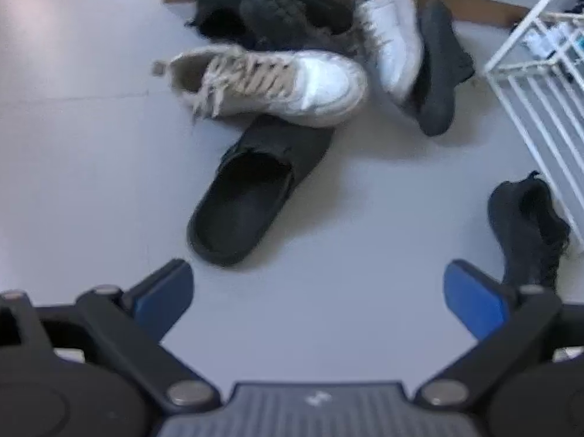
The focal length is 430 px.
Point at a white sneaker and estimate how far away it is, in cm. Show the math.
Position in the image: (316, 89)
Opposite edges: (170, 79), (367, 92)
Apparent span = sqrt((367 - 170)**2 + (92 - 79)**2) = 197 px
Physical span ~ 27.3 cm
Depth = focal length * physical span / apparent span = 430 * 27.3 / 197 = 59.6 cm
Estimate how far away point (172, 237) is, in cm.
55.9
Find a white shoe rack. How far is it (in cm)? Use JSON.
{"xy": [557, 97], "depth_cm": 87.3}
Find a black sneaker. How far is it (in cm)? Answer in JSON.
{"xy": [531, 234], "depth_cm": 58.0}
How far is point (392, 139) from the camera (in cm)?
72.7
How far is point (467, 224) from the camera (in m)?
0.684
